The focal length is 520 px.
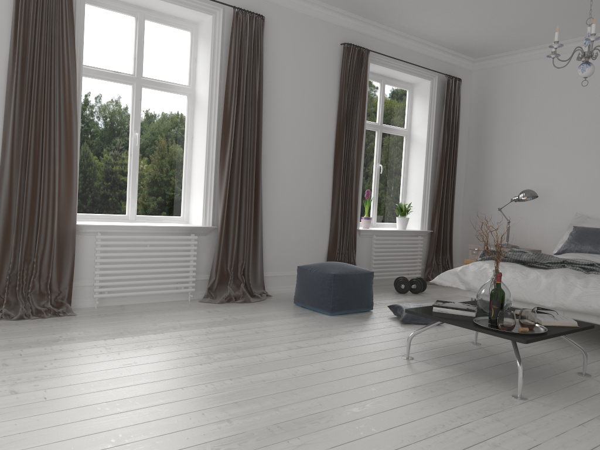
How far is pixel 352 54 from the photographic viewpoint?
567 centimetres

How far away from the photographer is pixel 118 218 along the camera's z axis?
4672mm

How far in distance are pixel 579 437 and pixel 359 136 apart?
4090 millimetres

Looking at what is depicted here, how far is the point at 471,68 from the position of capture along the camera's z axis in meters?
7.13

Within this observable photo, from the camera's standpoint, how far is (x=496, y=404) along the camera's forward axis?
8.57 feet

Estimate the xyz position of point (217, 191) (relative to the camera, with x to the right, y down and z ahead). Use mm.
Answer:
(-780, -311, 4885)

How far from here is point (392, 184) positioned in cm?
687

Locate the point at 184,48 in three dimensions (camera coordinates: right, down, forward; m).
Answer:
(-1.10, -1.69, 4.96)

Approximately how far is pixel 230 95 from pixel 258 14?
0.84 metres

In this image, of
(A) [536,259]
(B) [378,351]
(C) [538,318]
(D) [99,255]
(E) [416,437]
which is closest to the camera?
(E) [416,437]

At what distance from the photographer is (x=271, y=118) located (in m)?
5.20

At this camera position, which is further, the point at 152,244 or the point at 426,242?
the point at 426,242

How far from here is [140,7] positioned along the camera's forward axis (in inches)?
183

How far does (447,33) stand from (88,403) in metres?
5.55

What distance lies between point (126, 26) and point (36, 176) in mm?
1665

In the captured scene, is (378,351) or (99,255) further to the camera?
(99,255)

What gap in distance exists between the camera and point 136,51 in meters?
4.66

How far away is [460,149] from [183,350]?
5.22 m

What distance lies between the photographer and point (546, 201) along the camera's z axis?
20.8 ft

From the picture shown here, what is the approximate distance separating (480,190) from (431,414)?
5.15 metres

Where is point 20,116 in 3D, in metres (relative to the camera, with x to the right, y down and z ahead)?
(-2.02, -0.78, 3.75)

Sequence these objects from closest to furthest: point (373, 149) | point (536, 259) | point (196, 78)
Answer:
1. point (536, 259)
2. point (196, 78)
3. point (373, 149)

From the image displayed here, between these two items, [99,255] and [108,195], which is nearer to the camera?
[99,255]
